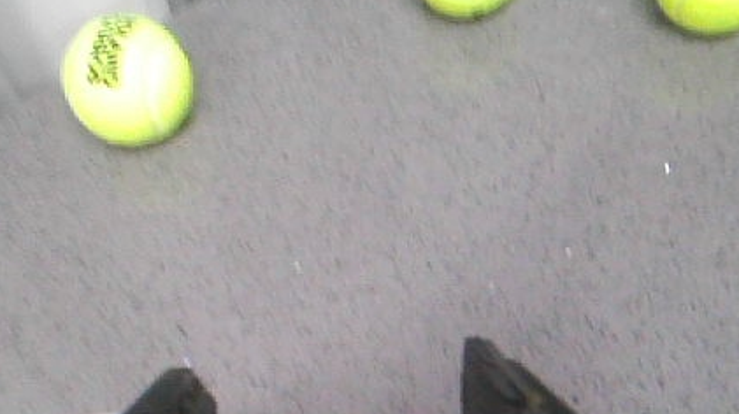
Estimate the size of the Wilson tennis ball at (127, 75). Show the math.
Actual size ~ 7.3 cm
Opposite edges: (127, 14), (127, 146)
Apparent size = 146 - 14 = 132 px
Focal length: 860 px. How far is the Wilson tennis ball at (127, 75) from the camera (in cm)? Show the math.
Distance = focal length * actual size / apparent size = 860 * 7.3 / 132 = 47.6 cm
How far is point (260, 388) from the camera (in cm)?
40.8
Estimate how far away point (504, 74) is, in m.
0.504
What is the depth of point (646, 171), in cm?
45.2
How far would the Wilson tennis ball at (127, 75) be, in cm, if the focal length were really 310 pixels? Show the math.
Distance = focal length * actual size / apparent size = 310 * 7.3 / 132 = 17.1 cm
